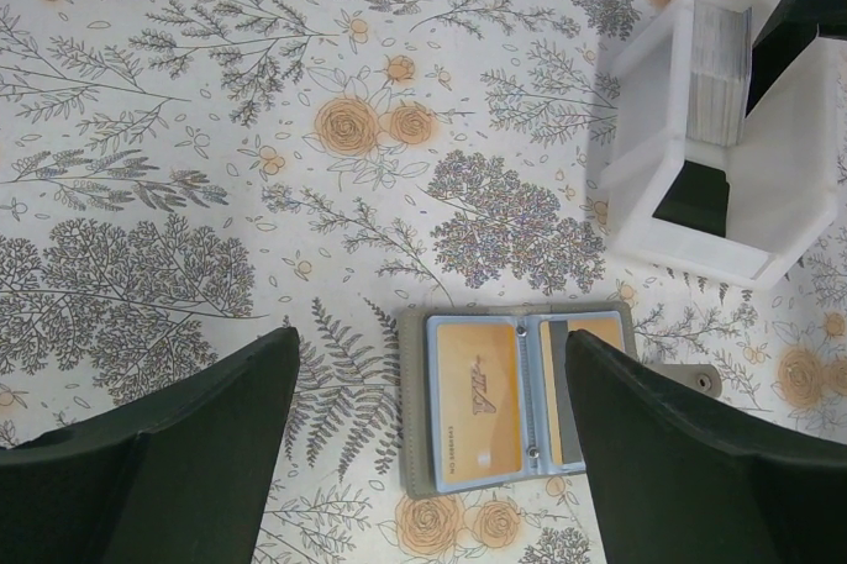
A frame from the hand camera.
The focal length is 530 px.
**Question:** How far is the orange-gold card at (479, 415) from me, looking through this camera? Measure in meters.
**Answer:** 0.30 m

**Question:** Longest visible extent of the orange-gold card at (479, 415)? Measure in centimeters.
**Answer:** 9 cm

